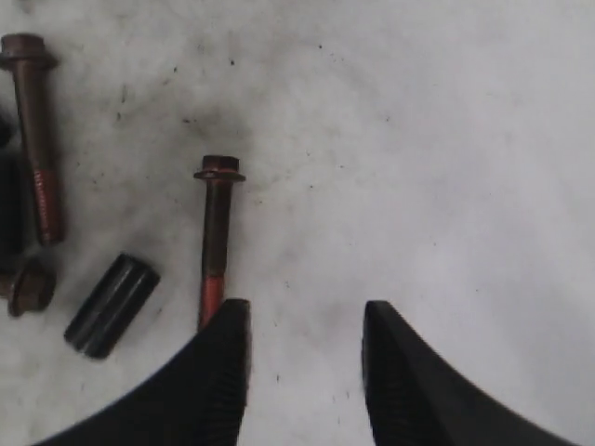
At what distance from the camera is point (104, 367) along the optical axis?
0.177 meters

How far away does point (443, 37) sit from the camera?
22.3 centimetres

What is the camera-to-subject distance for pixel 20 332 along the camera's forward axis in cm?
17.1

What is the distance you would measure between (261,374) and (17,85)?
0.471 feet

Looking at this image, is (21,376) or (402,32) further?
(402,32)

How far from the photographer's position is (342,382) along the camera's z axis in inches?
7.86

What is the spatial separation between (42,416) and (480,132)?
0.222 meters

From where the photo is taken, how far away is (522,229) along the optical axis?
0.228 metres

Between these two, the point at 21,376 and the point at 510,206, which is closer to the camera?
the point at 21,376

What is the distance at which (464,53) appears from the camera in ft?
0.740

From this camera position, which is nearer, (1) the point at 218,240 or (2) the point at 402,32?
(1) the point at 218,240

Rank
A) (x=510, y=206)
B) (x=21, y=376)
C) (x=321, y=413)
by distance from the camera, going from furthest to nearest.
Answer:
(x=510, y=206) → (x=321, y=413) → (x=21, y=376)

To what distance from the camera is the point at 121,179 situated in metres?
0.182

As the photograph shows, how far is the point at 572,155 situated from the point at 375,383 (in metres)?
0.193

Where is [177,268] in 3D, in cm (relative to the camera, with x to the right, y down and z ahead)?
(-4.9, 2.6, 18.5)

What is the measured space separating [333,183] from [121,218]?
0.089 meters

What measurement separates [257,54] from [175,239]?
0.284ft

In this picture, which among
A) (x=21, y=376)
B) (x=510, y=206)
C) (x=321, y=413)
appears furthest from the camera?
(x=510, y=206)

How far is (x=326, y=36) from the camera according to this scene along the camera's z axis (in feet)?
0.681

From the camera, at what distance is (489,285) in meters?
0.221

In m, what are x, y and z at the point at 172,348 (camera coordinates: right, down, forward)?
(-0.050, 0.058, 0.183)

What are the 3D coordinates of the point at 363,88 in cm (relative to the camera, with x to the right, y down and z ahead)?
(3.0, -5.3, 21.1)

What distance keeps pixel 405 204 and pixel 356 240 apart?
0.029 metres
